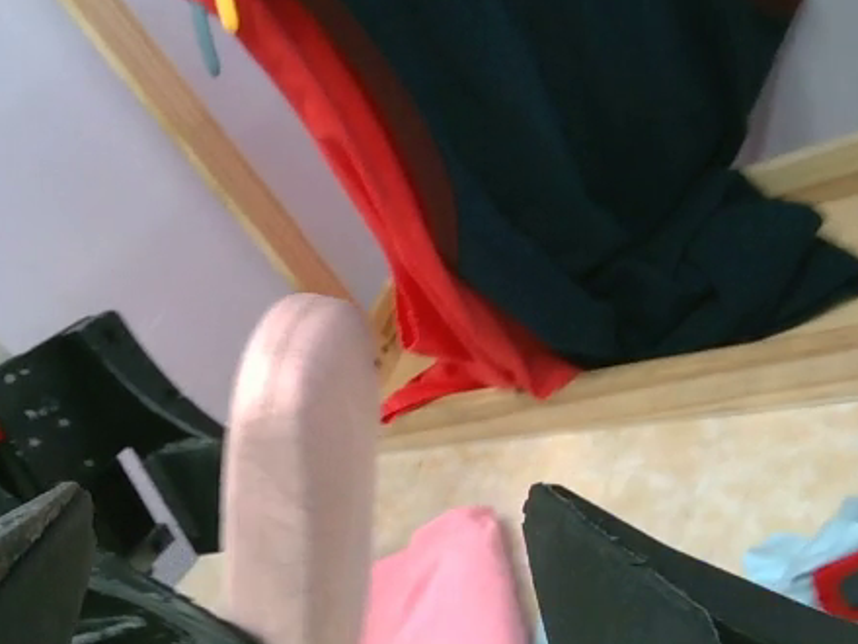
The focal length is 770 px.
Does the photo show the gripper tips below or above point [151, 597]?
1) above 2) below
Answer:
1) above
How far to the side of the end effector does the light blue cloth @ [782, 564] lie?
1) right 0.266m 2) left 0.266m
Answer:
1) right 0.266m
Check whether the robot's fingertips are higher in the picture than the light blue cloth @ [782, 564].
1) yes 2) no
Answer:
1) yes
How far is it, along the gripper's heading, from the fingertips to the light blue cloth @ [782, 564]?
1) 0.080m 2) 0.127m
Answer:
2) 0.127m
